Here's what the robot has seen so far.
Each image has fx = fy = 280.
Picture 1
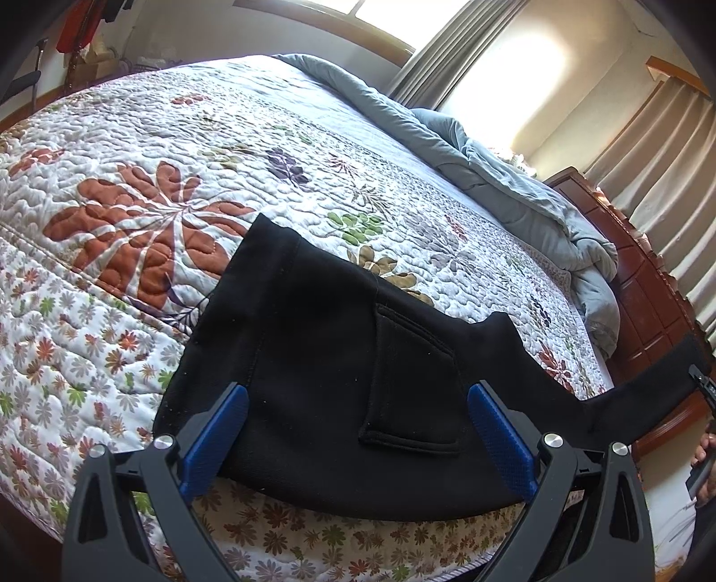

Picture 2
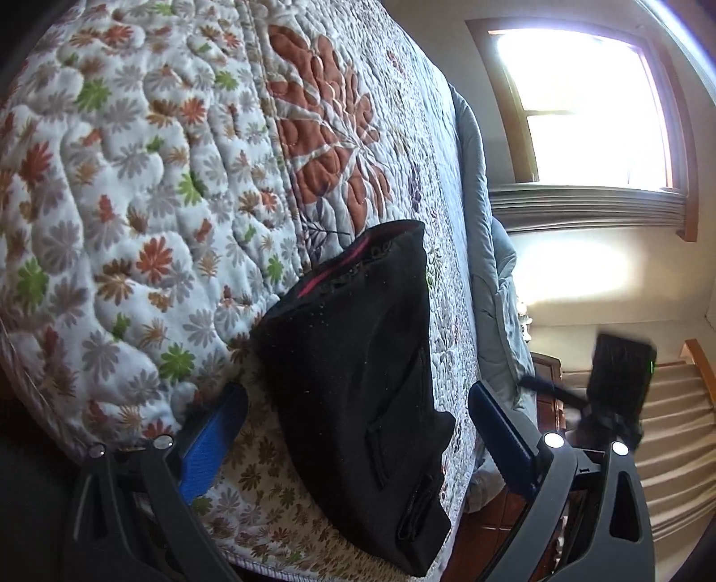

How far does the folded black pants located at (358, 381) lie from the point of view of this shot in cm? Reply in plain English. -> Roughly 13.9 cm.
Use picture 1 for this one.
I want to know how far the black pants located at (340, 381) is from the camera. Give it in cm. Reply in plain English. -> Roughly 15.2 cm.
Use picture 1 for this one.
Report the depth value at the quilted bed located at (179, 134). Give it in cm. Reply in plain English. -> It's 23.9 cm away.
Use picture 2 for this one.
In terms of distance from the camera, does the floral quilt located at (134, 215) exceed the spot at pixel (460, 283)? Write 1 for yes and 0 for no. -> 0
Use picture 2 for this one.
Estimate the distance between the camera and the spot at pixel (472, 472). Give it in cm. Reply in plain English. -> Close to 87.0 cm.
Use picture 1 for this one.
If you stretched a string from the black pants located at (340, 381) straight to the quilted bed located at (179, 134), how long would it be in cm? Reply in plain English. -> Somewhere around 34.2 cm.
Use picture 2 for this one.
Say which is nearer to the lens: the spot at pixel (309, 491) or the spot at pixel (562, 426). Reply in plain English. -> The closer one is the spot at pixel (309, 491).
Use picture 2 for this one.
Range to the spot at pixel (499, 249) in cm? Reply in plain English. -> It's about 126.6 cm away.
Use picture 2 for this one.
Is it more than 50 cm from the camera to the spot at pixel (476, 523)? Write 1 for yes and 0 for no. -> 1
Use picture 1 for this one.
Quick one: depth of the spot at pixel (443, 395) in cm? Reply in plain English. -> Maybe 19.3 cm.
